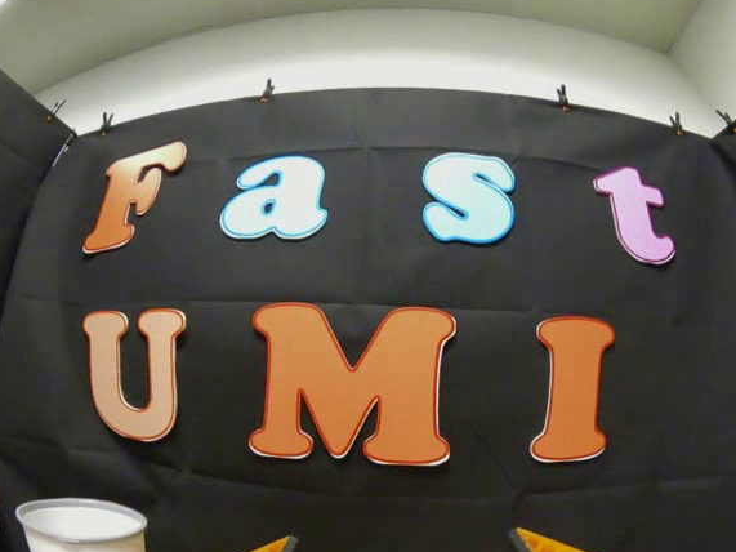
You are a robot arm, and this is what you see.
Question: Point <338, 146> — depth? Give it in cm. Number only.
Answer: 65.9

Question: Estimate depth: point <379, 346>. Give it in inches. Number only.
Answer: 21.2

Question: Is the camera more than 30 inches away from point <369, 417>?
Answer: no

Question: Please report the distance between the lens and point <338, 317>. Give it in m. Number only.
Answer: 0.559

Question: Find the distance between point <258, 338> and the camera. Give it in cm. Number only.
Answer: 56.2

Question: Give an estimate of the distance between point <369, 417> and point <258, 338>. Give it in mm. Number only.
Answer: 193

